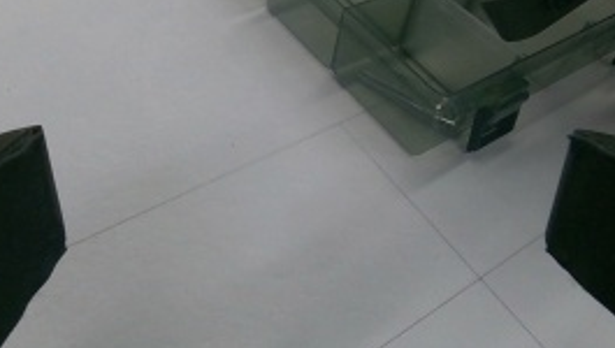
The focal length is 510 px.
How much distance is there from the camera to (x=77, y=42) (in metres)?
0.251

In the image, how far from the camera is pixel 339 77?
0.257 meters

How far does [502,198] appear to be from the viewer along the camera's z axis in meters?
0.228

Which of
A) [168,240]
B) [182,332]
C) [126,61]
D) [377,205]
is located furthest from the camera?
[126,61]

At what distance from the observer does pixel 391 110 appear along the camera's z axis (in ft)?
0.771

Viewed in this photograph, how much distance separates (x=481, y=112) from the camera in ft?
0.726

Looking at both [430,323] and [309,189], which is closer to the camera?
[430,323]

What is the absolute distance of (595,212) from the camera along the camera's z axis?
8.7 cm

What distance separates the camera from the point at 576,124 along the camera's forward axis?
26.4 cm

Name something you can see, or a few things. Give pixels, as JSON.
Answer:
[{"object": "box", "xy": [384, 26]}]

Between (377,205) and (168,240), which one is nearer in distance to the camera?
(168,240)

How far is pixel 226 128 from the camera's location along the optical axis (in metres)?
0.231

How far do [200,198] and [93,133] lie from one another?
2.34 inches

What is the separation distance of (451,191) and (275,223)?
81 millimetres

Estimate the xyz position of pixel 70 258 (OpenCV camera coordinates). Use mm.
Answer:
(-89, 32, 183)

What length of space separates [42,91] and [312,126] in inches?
5.02

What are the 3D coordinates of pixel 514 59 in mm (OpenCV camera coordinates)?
(88, -49, 225)

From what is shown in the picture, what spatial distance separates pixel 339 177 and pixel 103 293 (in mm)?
108
